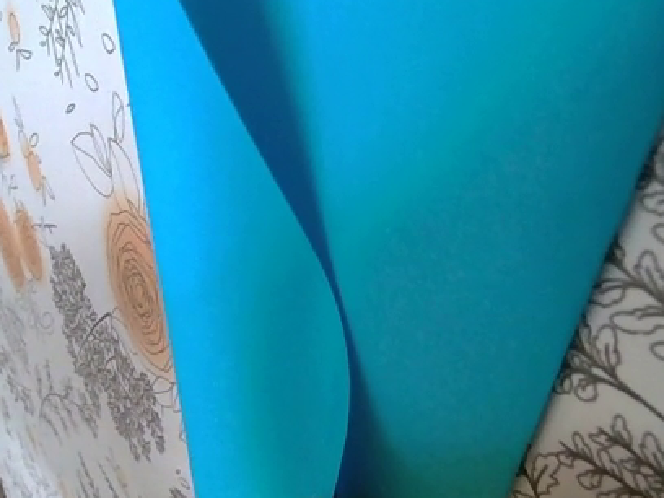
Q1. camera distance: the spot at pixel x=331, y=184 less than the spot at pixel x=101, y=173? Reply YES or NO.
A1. YES

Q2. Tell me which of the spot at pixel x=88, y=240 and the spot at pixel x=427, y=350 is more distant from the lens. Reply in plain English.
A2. My answer is the spot at pixel x=88, y=240.

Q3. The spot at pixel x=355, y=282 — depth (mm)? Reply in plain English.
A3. Its depth is about 78 mm.

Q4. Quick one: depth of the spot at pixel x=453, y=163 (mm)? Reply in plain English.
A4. Roughly 65 mm.

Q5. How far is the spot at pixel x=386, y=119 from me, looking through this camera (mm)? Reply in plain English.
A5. Around 70 mm.

